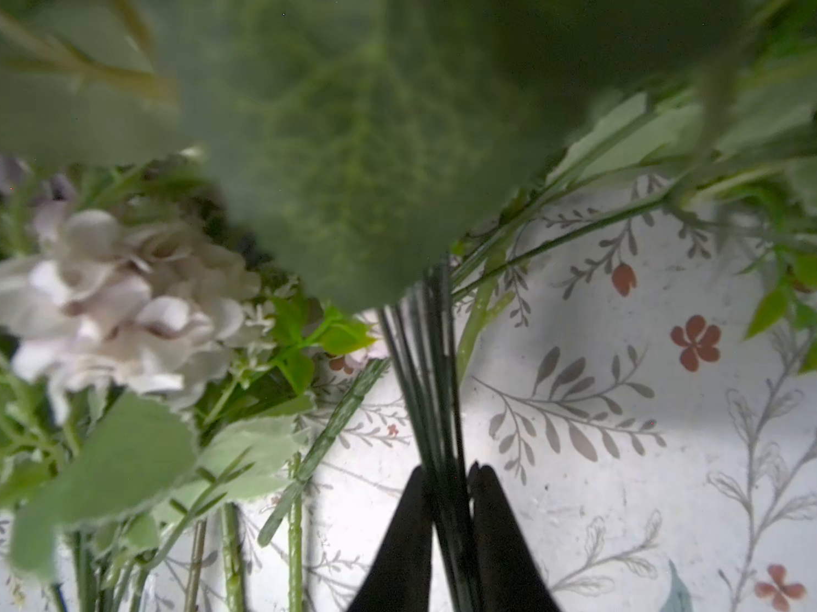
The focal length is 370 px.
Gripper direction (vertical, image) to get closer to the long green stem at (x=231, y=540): down.
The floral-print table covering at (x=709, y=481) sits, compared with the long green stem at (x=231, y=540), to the right in the photo.
